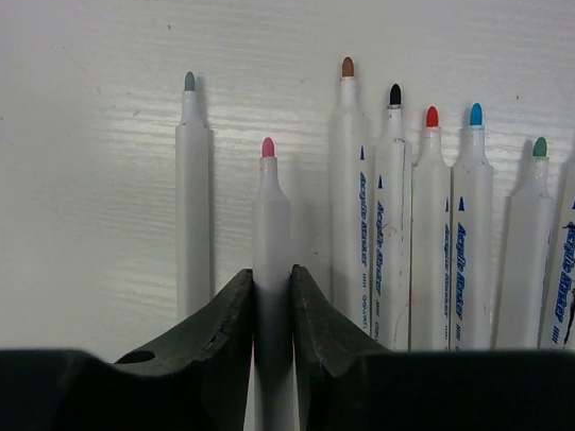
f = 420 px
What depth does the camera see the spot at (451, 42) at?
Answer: Roughly 14 centimetres.
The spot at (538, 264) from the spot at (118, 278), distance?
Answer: Roughly 16 centimetres.
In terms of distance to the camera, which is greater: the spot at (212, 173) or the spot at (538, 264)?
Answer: The spot at (212, 173).
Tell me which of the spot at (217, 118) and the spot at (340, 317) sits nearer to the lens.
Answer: The spot at (340, 317).
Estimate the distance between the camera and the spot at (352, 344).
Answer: Roughly 8 centimetres.
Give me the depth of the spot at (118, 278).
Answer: Roughly 17 centimetres.
